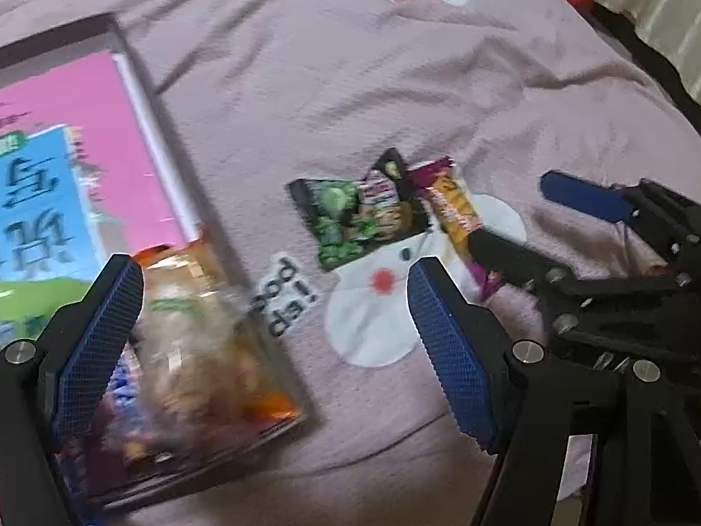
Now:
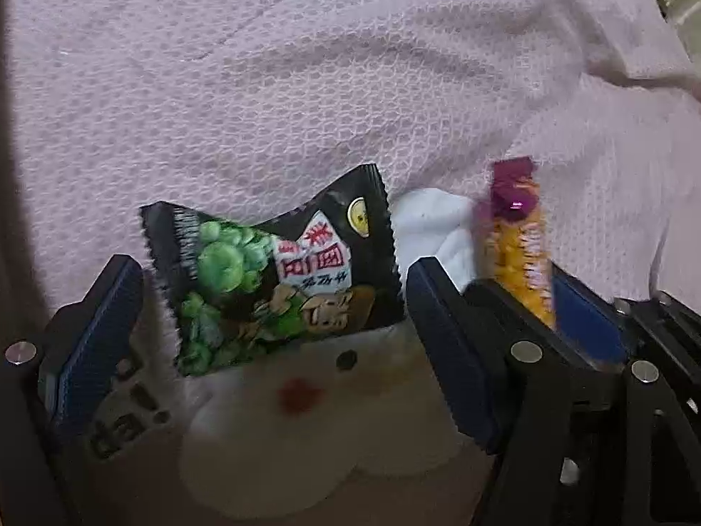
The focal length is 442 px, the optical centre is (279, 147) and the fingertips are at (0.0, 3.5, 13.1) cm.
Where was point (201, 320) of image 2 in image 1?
[328, 230]
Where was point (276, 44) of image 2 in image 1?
[332, 104]
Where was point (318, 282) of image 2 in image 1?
[381, 200]
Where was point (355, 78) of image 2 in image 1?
[375, 113]
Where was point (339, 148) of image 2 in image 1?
[376, 145]
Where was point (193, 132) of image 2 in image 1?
[301, 152]
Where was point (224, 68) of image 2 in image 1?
[308, 120]
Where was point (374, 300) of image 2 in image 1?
[412, 214]
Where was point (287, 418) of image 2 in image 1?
[378, 294]
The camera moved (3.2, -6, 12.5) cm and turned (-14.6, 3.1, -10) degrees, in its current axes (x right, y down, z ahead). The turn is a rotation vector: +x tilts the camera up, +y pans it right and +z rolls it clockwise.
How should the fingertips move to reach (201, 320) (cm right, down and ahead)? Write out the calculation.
Match in image 1: (328, 230)
Lens distortion: small
Without the rotation = (328, 230) rotated by (14.6, -3.1, 10) degrees = (298, 122)
Parallax in y = 122 - 320 = -198 px
Pixels from centre = 122 - 147 = -25 px
Depth = (focal length * move down - pixels from centre * move ahead) / parallax = (442 * (-6) - (-25) * 12.5) / (-198) = (-2652 - (-312.5)) / (-198) = -2339.5 / (-198) = 11.8 cm
Right of the camera: about -2.2 cm
Down from the camera: about 5.0 cm
From the fingertips = (right, down, depth) - fingertips = (-2.2, 5.0, 11.8) - (0.0, 3.5, 13.1) = (-2.2, 1.5, -1.3) cm
Would the fingertips close on that exact spot? maybe
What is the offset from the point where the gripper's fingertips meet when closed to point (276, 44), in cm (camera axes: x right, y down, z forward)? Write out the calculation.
Match in image 1: (332, 104)
Lens distortion: small
Without the rotation = (332, 104) rotated by (14.6, -3.1, 10) degrees = (327, -5)
Parallax in x = 327 - 276 = 51 px
Pixels from centre = 327 - 279 = 48 px
Depth = (focal length * move right - pixels from centre * move ahead) / parallax = (442 * 3.2 - 48 * 12.5) / 51 = (1414.4 - 600) / 51 = 814.4 / 51 = 16.0 cm
Right of the camera = (x - centre x) * depth / focal length = (276 - 279) * 16.0 / 442 = -0.1 cm
Down from the camera = (y - centre y) * depth / focal length = (44 - 147) * 16.0 / 442 = -3.7 cm
From the fingertips = (right, down, depth) - fingertips = (-0.1, -3.7, 16.0) - (0.0, 3.5, 13.1) = (-0.1, -7.2, 2.9) cm
Would the fingertips close on that exact spot? no
